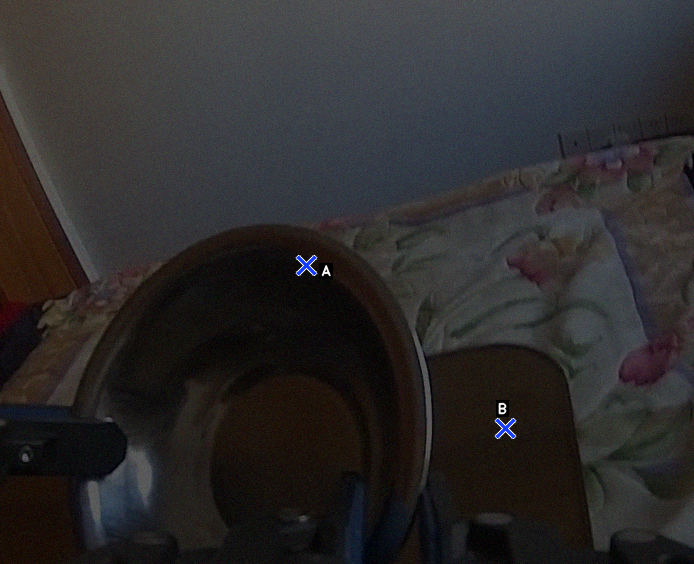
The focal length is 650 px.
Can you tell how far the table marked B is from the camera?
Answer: The depth is 27.4 centimeters.
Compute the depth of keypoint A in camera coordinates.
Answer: Approximately 16.6 centimeters.
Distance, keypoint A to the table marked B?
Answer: About 15.0 centimeters.
